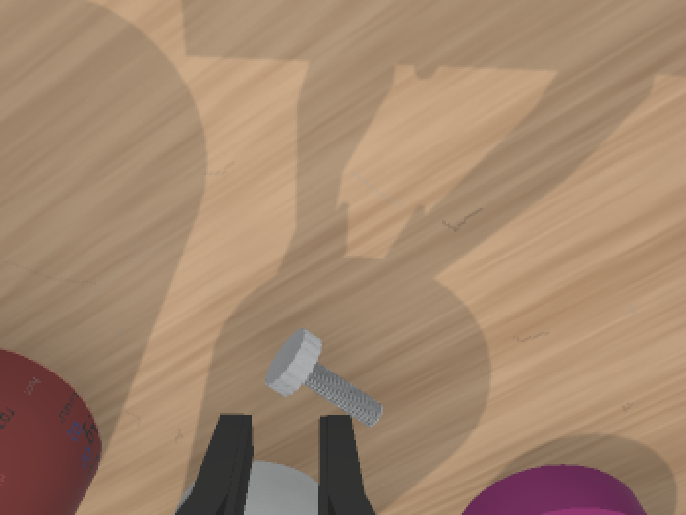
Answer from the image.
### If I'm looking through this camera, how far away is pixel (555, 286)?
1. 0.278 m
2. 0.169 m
2.

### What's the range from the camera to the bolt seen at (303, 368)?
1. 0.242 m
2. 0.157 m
2.

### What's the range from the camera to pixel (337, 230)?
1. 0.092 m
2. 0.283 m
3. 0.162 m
3.

